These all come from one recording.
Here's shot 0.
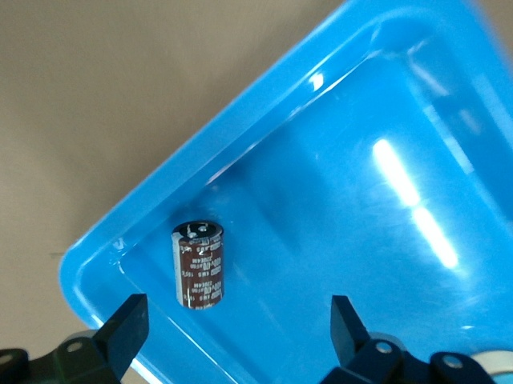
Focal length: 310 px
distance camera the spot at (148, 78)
roughly 17.3 centimeters
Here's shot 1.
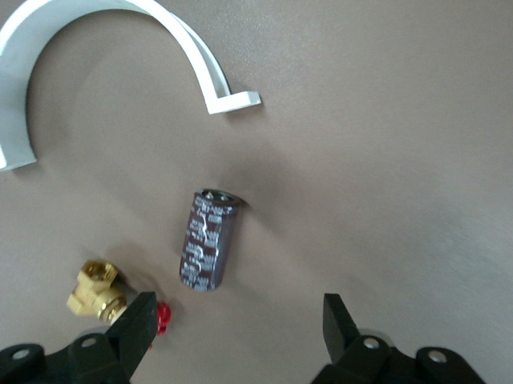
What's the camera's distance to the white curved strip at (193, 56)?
roughly 16.8 centimeters
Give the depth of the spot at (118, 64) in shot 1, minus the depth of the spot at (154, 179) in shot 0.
4.6 centimeters
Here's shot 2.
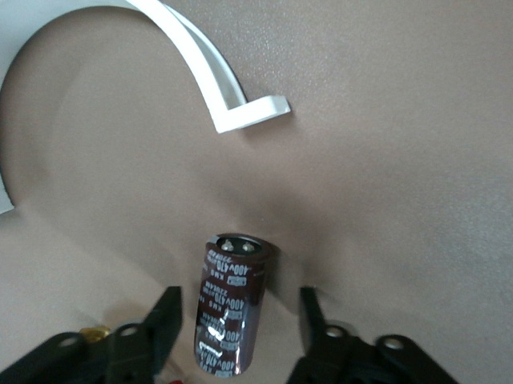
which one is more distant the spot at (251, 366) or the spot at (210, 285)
the spot at (251, 366)
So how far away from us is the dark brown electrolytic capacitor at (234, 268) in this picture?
roughly 13.0 centimeters
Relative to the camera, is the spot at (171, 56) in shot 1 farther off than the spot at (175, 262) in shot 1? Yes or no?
no
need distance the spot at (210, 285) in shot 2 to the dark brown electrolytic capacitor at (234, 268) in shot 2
roughly 1.6 centimeters
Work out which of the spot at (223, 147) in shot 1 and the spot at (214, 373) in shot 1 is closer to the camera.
the spot at (223, 147) in shot 1
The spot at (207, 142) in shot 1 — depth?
roughly 20.5 centimeters
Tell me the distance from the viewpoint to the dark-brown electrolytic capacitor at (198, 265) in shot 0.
roughly 17.4 centimeters
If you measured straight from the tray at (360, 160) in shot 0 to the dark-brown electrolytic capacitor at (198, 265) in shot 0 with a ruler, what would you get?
roughly 10.8 centimeters
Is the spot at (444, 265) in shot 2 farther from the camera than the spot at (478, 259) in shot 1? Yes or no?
no
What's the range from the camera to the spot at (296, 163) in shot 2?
roughly 14.2 centimeters
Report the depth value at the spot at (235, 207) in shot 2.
roughly 15.3 centimeters
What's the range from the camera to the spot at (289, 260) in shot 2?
roughly 15.3 centimeters
